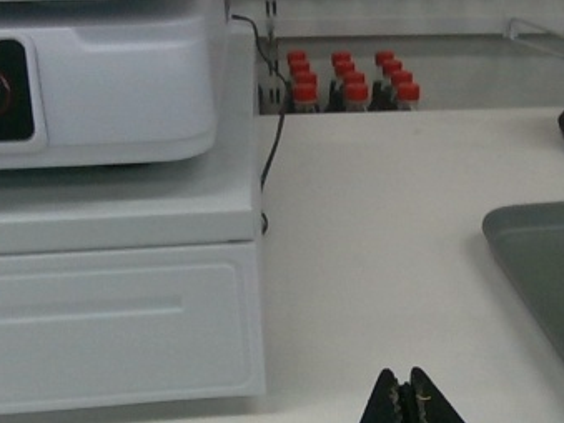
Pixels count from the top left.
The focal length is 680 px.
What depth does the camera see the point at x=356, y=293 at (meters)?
About 0.413 meters
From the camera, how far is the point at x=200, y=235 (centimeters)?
About 27.3 centimeters
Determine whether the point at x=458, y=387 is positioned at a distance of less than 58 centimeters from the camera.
Yes
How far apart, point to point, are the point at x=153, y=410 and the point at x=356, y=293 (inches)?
About 5.8 inches
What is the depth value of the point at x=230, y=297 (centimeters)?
About 28.6 centimeters
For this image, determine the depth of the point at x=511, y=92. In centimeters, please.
About 119.0 centimeters
